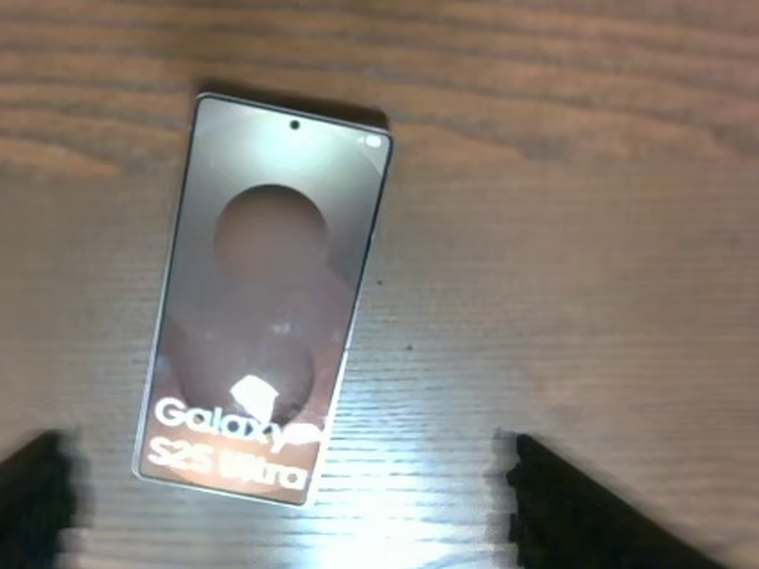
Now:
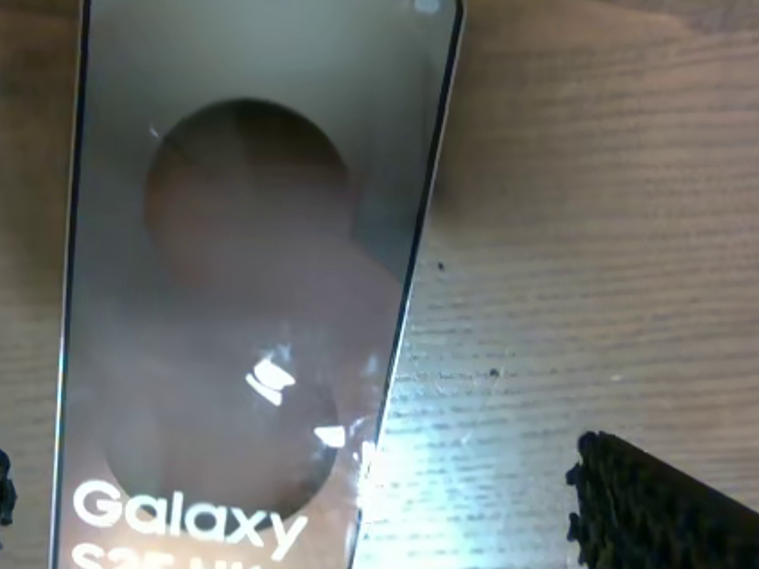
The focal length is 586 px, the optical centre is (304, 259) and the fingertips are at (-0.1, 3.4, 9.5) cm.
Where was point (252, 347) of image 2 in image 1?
[269, 324]
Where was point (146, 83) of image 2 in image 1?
[221, 173]
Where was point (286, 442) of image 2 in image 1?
[283, 380]
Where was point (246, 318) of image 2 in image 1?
[267, 307]
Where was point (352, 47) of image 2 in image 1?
[332, 161]
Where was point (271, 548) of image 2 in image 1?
[271, 445]
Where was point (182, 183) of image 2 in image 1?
[236, 228]
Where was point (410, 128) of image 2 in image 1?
[362, 204]
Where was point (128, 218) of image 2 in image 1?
[206, 246]
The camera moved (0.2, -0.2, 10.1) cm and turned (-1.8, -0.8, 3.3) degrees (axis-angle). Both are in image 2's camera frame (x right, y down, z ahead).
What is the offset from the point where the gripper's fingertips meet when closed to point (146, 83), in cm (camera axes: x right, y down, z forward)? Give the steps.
Match in image 1: (221, 173)
Lens distortion: small
Without the rotation = (221, 173) rotated by (1.8, 0.8, -3.3) degrees = (224, 159)
Parallax in x = 224 - 146 = 78 px
Pixels from centre = 224 - 304 = -80 px
Depth = (focal length * move right - pixels from centre * move ahead) / parallax = (586 * 0.2 - (-80) * 10.1) / 78 = (117.2 - (-808)) / 78 = 925.2 / 78 = 11.9 cm
Right of the camera = (x - centre x) * depth / focal length = (146 - 304) * 11.9 / 586 = -3.2 cm
Down from the camera = (y - centre y) * depth / focal length = (83 - 259) * 11.9 / 586 = -3.6 cm
Offset = (right, down, depth) - fingertips = (-3.2, -3.6, 11.9) - (-0.1, 3.4, 9.5) = (-3.1, -7.0, 2.4) cm
Is that point where the fingertips would close? no
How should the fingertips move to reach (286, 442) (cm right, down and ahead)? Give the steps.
Match in image 1: (283, 380)
Lens distortion: small
Without the rotation = (283, 380) rotated by (1.8, 0.8, -3.3) degrees = (298, 362)
Parallax in y = 362 - 442 = -80 px
Pixels from centre = 362 - 259 = 103 px
Depth = (focal length * move down - pixels from centre * move ahead) / parallax = (586 * (-0.2) - 103 * 10.1) / (-80) = (-117.2 - 1040.3) / (-80) = -1157.5 / (-80) = 14.5 cm
Right of the camera = (x - centre x) * depth / focal length = (286 - 304) * 14.5 / 586 = -0.4 cm
Down from the camera = (y - centre y) * depth / focal length = (442 - 259) * 14.5 / 586 = 4.5 cm
Offset = (right, down, depth) - fingertips = (-0.4, 4.5, 14.5) - (-0.1, 3.4, 9.5) = (-0.3, 1.1, 5.0) cm
Is that point where the fingertips would close? no
